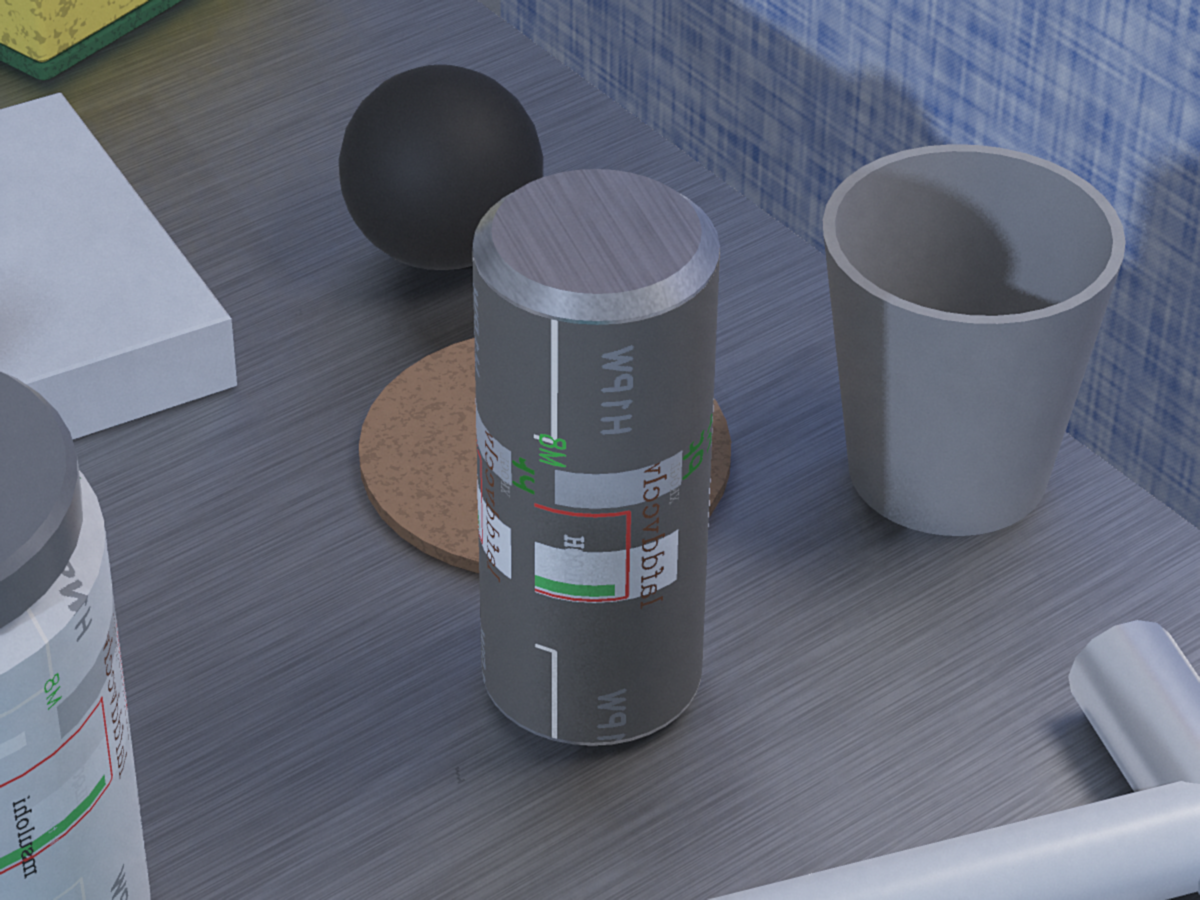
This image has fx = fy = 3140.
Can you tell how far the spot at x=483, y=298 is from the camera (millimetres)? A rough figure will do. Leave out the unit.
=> 669
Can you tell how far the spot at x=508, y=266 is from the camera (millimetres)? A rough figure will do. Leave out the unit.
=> 661
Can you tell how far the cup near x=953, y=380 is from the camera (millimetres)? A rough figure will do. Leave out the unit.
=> 755
